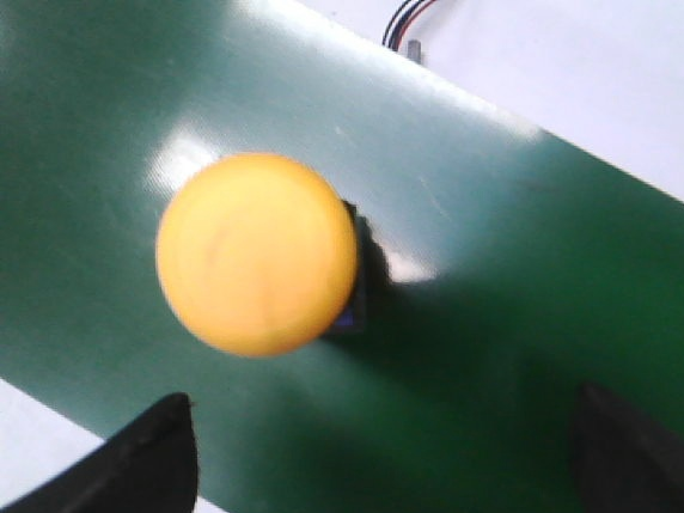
Width of the yellow button greater than 2 cm?

Yes.

depth from camera for the yellow button

Roughly 11 cm from the viewpoint.

